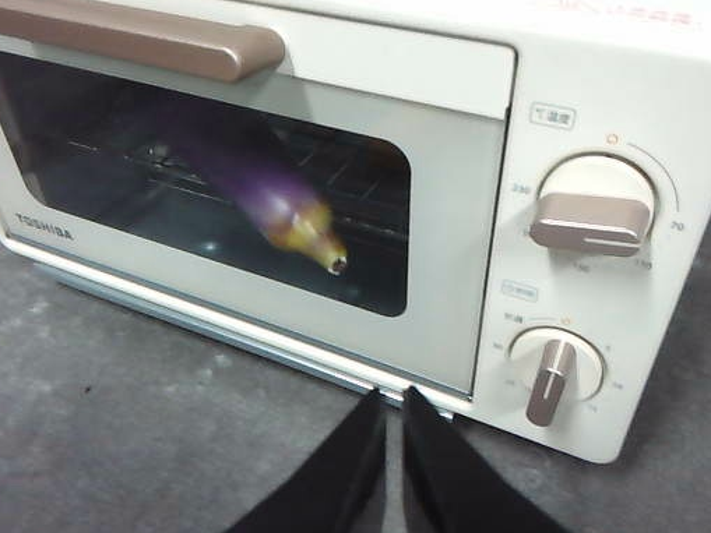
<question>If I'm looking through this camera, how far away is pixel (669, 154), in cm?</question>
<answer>17.8cm or so.</answer>
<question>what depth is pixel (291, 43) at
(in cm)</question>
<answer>The depth is 21.5cm.</answer>
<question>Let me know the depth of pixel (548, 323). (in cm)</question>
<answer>Around 23.4cm.</answer>
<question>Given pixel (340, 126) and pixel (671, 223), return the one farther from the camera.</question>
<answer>It would be pixel (340, 126).</answer>
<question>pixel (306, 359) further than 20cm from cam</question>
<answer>Yes.</answer>
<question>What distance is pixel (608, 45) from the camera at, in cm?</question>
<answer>Close to 17.0cm.</answer>
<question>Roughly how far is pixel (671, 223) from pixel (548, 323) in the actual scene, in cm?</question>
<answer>I'd say 6.1cm.</answer>
